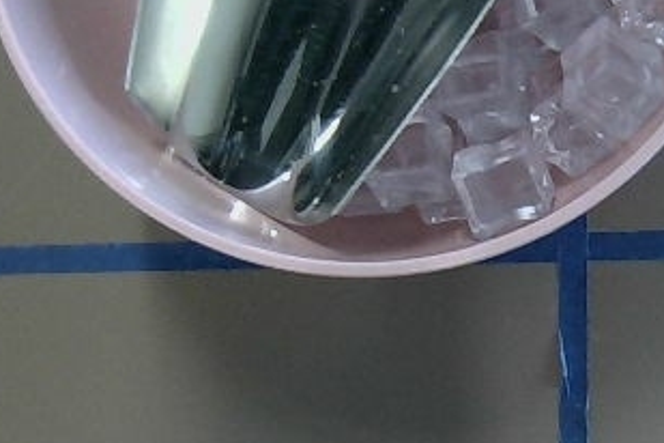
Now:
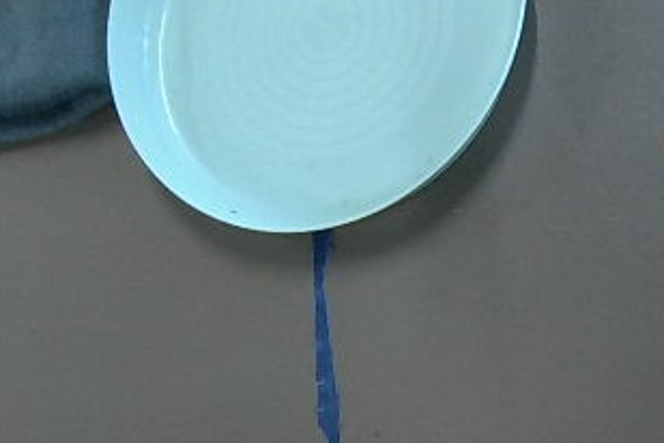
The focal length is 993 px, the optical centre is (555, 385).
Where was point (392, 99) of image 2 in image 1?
out of view
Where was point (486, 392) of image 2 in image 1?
out of view
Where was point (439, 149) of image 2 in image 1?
out of view
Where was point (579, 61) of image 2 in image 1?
out of view
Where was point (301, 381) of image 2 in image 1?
out of view
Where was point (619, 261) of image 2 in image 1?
out of view
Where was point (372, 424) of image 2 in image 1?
out of view
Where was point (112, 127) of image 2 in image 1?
out of view
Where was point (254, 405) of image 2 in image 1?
out of view
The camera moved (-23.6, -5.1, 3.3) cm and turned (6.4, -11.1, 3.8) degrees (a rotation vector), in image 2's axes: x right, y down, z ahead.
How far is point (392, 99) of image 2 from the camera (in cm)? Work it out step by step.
Match in image 1: out of view, so can't triangulate
Estimated depth ≈ 40.8 cm
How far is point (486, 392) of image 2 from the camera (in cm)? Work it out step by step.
Match in image 1: out of view, so can't triangulate
Estimated depth ≈ 38.9 cm
